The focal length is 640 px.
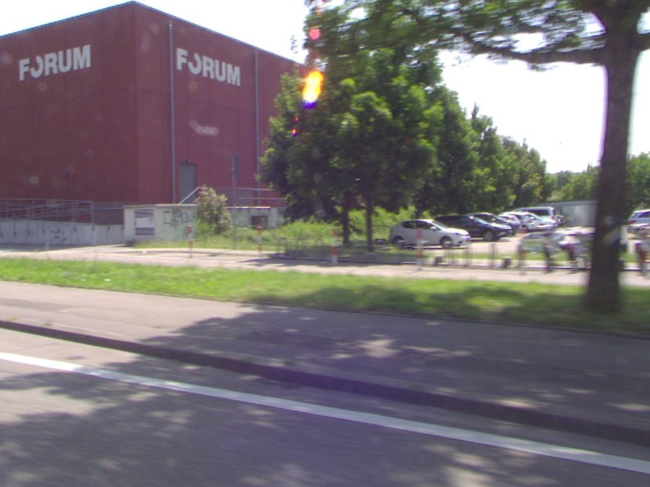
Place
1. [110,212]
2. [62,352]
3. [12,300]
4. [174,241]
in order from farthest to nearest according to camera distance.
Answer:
[110,212] > [174,241] > [12,300] > [62,352]

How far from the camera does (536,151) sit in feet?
225

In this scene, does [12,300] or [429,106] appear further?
[429,106]

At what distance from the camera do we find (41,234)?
31601 mm

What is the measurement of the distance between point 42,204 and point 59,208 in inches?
250

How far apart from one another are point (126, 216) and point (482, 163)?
29.1 meters

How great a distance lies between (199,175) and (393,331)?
98.9 feet

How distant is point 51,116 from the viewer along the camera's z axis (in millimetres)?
35576

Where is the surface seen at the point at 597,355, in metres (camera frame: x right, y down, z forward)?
(2.84, 1.13, 7.03)

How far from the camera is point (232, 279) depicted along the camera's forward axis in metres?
12.7

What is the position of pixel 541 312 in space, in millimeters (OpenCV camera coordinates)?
(2836, 875, 8774)

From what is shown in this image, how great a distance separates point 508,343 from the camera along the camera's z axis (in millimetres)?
7614

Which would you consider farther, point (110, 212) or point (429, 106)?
point (110, 212)

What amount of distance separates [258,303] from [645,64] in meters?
6.47

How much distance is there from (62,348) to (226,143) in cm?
3232

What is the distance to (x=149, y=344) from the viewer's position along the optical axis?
25.9 ft

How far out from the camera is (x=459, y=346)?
7.49 m

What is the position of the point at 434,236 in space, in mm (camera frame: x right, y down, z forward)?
(5304, -336, 31919)

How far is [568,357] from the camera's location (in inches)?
274

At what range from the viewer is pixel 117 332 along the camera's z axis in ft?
28.3

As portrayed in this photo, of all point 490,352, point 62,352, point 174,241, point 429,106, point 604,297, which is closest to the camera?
point 490,352

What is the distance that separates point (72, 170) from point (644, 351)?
33296mm

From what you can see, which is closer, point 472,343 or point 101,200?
point 472,343
